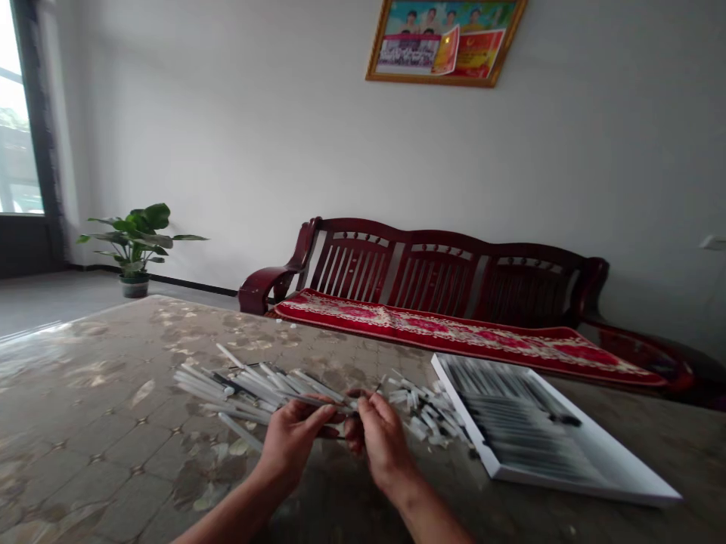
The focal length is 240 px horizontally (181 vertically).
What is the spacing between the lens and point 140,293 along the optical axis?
5.133ft

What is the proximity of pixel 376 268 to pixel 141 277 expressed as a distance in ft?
5.585

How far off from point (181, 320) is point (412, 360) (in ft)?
2.087

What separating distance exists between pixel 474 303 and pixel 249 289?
127.2cm

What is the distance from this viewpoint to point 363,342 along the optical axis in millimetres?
685

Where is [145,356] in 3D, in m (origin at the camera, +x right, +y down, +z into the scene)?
(-0.450, 0.232, 0.451)

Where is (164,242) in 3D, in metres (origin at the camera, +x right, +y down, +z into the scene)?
(-1.155, -0.228, 1.263)

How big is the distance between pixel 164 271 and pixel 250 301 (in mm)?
1080

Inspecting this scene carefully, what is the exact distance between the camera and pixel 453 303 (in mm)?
1511

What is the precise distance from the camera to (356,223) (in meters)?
1.485

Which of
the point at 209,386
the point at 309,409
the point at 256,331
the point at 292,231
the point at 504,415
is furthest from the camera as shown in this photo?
the point at 292,231

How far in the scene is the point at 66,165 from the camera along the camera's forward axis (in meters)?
1.504

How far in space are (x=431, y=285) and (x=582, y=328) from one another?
0.875 m

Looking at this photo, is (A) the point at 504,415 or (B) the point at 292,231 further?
(B) the point at 292,231

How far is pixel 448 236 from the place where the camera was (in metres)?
1.526

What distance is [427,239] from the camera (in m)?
1.499

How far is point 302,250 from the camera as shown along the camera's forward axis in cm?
148.2

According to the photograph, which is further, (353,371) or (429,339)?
(429,339)

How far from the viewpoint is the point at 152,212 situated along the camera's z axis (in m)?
1.378

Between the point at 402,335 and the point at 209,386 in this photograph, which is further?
the point at 402,335

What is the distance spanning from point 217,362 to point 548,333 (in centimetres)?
168.1

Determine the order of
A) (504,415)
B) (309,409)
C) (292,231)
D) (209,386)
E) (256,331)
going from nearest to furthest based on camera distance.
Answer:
(309,409) → (209,386) → (504,415) → (256,331) → (292,231)

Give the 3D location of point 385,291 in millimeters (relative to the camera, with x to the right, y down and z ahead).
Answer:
(130, 153, 1484)
